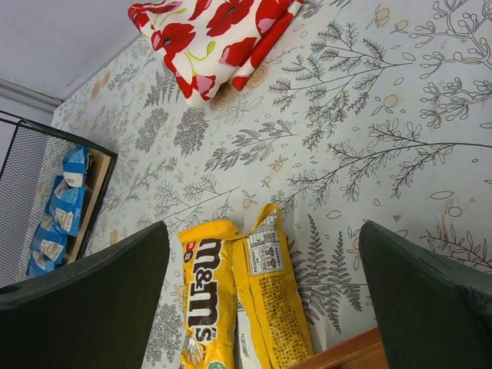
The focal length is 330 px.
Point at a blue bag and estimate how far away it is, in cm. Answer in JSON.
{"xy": [48, 242], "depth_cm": 46.0}
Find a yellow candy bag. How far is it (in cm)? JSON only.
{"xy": [208, 280], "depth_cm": 25.3}
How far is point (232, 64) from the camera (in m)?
0.298
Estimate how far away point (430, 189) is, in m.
0.186
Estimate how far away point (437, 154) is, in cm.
18.7
